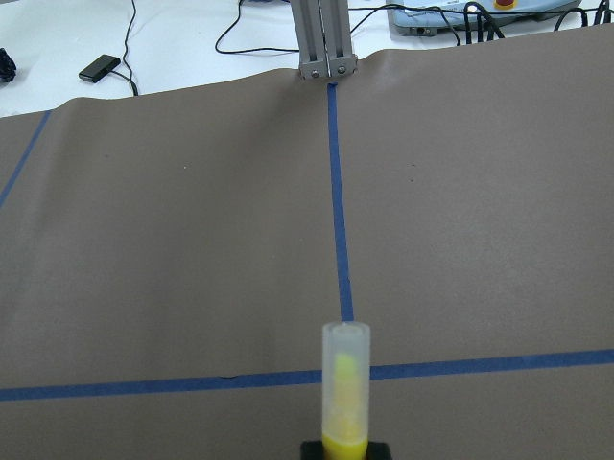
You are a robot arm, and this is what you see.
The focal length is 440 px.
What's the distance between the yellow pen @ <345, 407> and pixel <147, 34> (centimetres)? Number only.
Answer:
98.5
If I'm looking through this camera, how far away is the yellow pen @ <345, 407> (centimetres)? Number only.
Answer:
14.9
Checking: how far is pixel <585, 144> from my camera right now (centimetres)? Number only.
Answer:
42.5
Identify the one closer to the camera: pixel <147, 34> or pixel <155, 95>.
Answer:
pixel <155, 95>
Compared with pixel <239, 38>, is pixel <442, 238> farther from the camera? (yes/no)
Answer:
no
